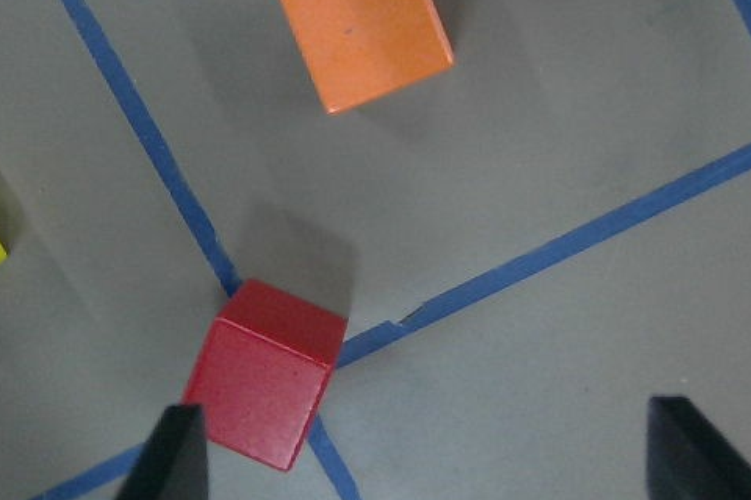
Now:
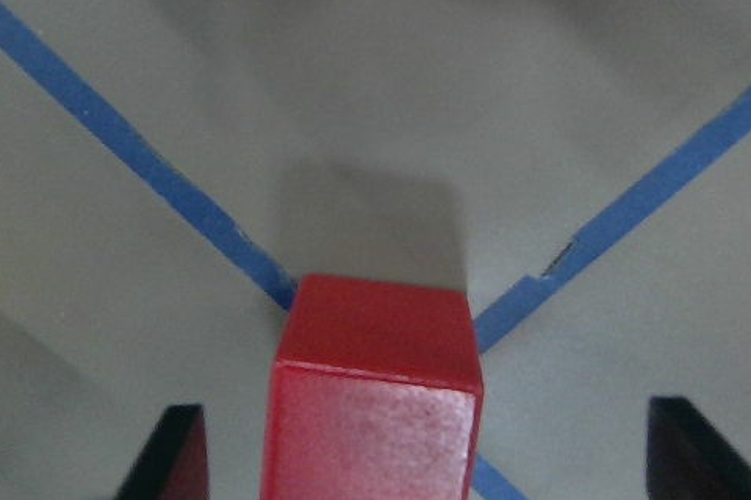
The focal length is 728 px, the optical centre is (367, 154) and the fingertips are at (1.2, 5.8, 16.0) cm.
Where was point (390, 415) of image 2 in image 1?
[274, 368]
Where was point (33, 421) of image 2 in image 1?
[40, 325]
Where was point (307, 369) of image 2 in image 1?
[234, 327]
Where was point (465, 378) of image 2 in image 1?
[323, 359]
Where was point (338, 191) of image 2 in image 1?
[285, 231]
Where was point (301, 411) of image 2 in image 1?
[221, 351]
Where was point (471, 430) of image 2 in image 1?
[319, 392]
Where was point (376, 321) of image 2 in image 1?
[284, 315]
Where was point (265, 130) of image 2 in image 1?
[252, 180]
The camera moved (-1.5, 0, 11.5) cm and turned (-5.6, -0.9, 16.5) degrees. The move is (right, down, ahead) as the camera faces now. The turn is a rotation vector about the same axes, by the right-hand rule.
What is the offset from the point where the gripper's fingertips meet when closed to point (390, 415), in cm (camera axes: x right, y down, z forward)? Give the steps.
Same point in image 1: (274, 368)
Lens distortion: small
With the camera's turn undone = (274, 368) rotated by (5.6, 0.9, -16.5) degrees = (340, 309)
Disparity in y = 309 - 415 = -106 px
Pixels from centre = 309 - 154 = 155 px
Depth = (focal length * move down - pixels from centre * move ahead) / disparity = (728 * 0 - 155 * 11.5) / (-106) = (0 - 1782.5) / (-106) = -1782.5 / (-106) = 16.8 cm
Right of the camera = (x - centre x) * depth / focal length = (390 - 367) * 16.8 / 728 = 0.5 cm
Down from the camera = (y - centre y) * depth / focal length = (415 - 154) * 16.8 / 728 = 6.0 cm
From the fingertips = (right, down, depth) - fingertips = (0.5, 6.0, 16.8) - (1.2, 5.8, 16.0) = (-0.7, 0.2, 0.8) cm
Between the fingers? maybe
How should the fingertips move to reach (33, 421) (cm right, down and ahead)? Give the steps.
Same point in image 1: (40, 325)
Lens distortion: small
With the camera's turn undone = (40, 325) rotated by (5.6, 0.9, -16.5) degrees = (111, 332)
Disparity in y = 332 - 421 = -89 px
Pixels from centre = 332 - 154 = 178 px
Depth = (focal length * move down - pixels from centre * move ahead) / disparity = (728 * 0 - 178 * 11.5) / (-89) = (0 - 2047) / (-89) = -2047 / (-89) = 23.0 cm
Right of the camera = (x - centre x) * depth / focal length = (33 - 367) * 23.0 / 728 = -10.6 cm
Down from the camera = (y - centre y) * depth / focal length = (421 - 154) * 23.0 / 728 = 8.4 cm
From the fingertips = (right, down, depth) - fingertips = (-10.6, 8.4, 23.0) - (1.2, 5.8, 16.0) = (-11.8, 2.6, 7.0) cm
Between the fingers? no
